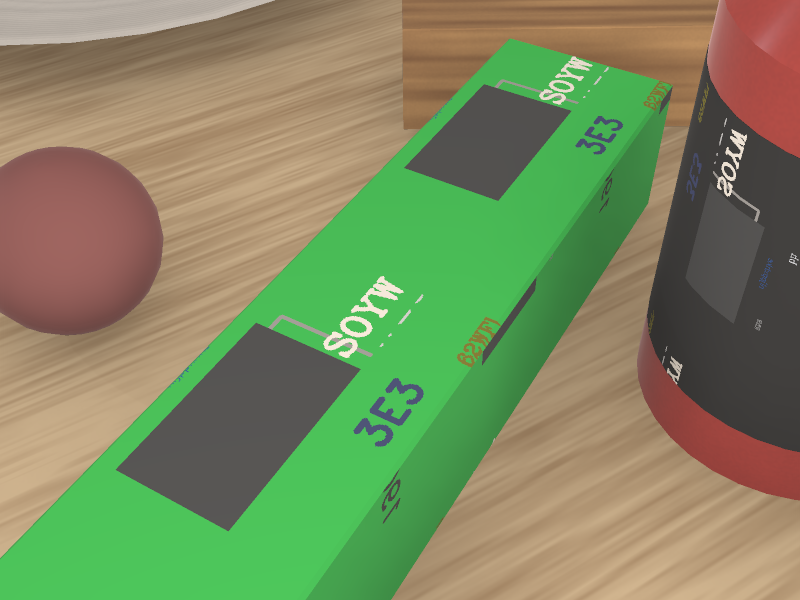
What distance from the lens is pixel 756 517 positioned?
0.656 ft

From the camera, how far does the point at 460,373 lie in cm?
17.7

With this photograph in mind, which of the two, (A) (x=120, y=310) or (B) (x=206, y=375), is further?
(A) (x=120, y=310)

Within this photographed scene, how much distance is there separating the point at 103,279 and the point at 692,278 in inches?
4.77

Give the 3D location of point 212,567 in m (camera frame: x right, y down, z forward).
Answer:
(-0.028, 0.040, 0.150)

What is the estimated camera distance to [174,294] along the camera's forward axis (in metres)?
0.247

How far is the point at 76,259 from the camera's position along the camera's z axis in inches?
8.27

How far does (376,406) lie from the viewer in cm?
17.2

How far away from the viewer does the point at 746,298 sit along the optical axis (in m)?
0.177

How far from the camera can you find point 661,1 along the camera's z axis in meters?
0.282

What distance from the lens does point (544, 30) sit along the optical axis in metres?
0.273

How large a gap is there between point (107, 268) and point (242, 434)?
6.5cm

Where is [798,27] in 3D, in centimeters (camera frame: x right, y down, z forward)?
(5.9, -4.0, 14.9)

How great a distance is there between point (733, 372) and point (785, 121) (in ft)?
0.178

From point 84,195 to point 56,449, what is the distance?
5.4 centimetres

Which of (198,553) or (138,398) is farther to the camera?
(138,398)
